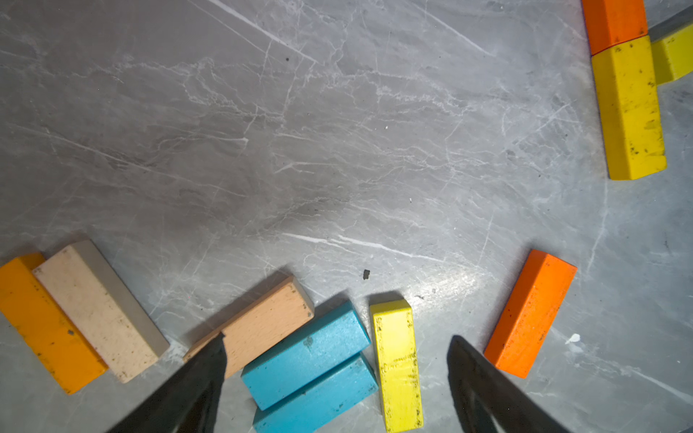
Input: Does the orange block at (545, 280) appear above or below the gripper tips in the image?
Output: above
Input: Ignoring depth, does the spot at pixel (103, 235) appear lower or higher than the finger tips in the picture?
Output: higher
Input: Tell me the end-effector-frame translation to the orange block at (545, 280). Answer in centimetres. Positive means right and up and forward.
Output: (15.4, -3.6, 7.7)
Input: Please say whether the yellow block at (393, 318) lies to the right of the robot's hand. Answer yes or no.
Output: yes
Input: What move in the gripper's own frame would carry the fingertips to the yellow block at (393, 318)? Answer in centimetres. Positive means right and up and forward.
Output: (3.9, -5.3, 6.0)
